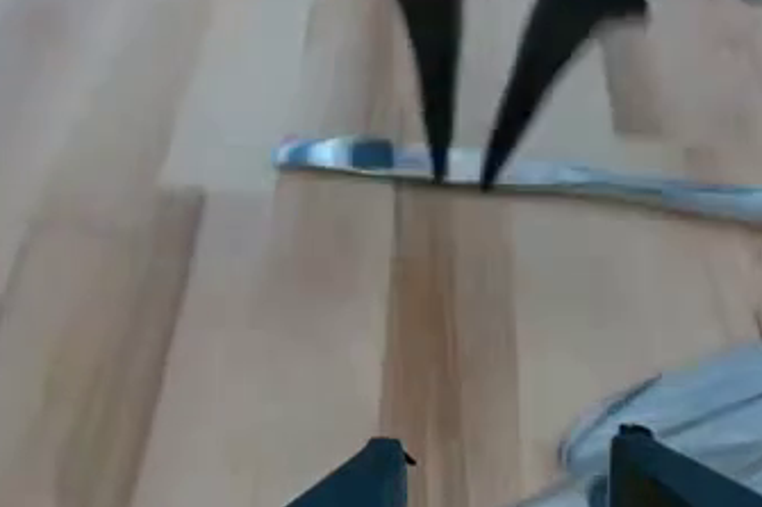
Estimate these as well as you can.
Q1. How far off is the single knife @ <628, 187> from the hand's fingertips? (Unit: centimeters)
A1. 21.9 cm

